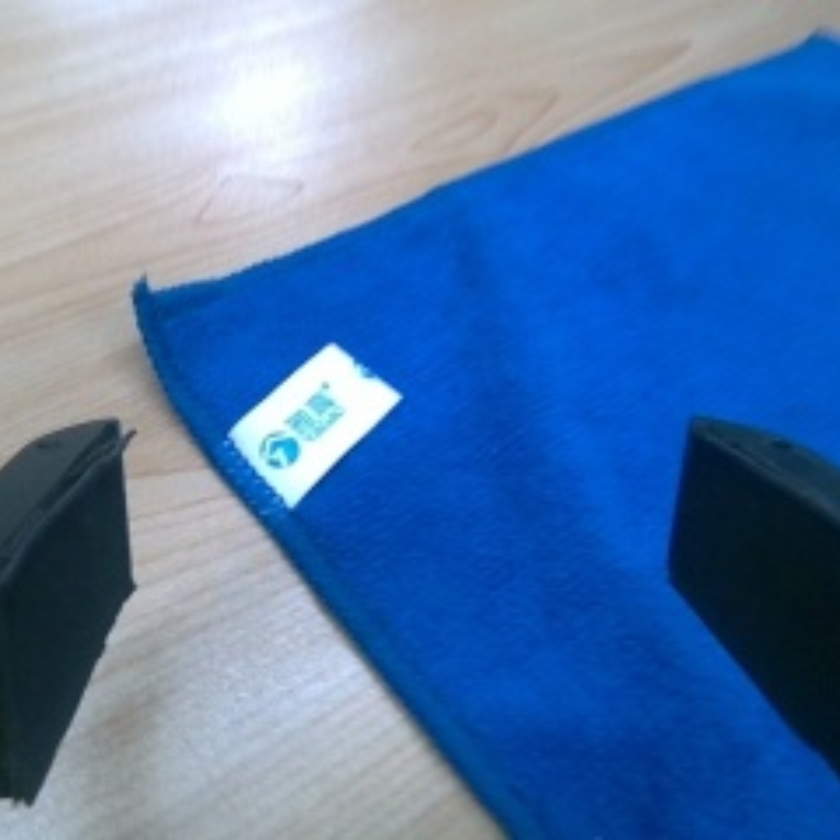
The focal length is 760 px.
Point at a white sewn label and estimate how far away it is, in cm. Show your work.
Location: (330, 400)
Edges: (282, 385), (344, 451)
Size in the image = sqrt((344 - 282)**2 + (451 - 385)**2) = 91 px
Real size ~ 2.0 cm
Depth = focal length * real size / size in the image = 760 * 2.0 / 91 = 16.7 cm
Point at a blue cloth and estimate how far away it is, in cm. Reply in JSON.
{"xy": [764, 257], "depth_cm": 20.9}
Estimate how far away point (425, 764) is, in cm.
12.8
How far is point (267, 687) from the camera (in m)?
0.131
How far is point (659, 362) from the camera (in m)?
0.182
